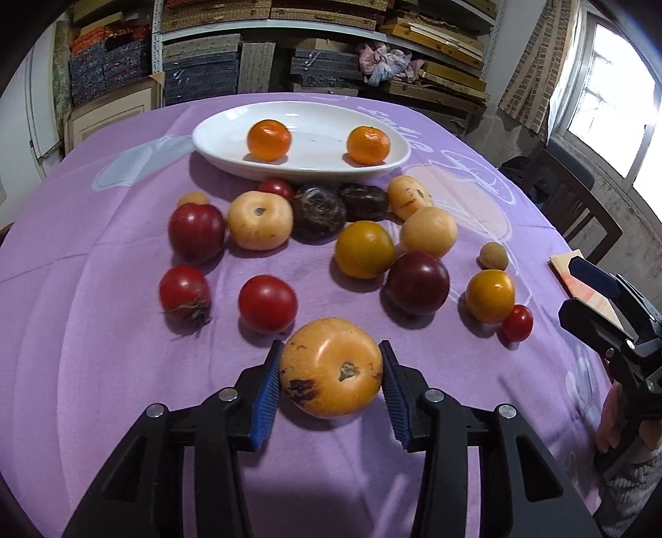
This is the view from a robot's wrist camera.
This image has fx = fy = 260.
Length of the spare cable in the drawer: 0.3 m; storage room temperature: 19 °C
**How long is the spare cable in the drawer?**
0.3 m

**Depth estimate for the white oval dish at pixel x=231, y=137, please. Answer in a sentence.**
Measured from the camera, the white oval dish at pixel x=231, y=137 is 0.272 m away.

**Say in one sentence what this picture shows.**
A black gripper reaches toward a round yellow-orange fruit on a table with a purple cloth, with more fruit or vegetables and a white dish behind it.

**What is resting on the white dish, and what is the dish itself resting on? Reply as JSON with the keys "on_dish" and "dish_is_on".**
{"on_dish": "two small orange fruits", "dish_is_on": "table with a purple cloth"}

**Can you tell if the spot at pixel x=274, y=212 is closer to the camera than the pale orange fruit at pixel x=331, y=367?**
no

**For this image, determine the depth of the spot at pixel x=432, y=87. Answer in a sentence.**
In this image, the depth of the spot at pixel x=432, y=87 is roughly 1.046 m.

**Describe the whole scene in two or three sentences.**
A table covered with a purple cloth holds an assortment of round red, orange, tan and dark fruits or vegetables, along with a white dish holding two orange ones. Your black gripper is at the front with its jaws on either side of a yellow-orange fruit, and another black device is at the right, near someone's hand. Behind the table are shelves stacked with flat items, and there is a window with a curtain on the right.

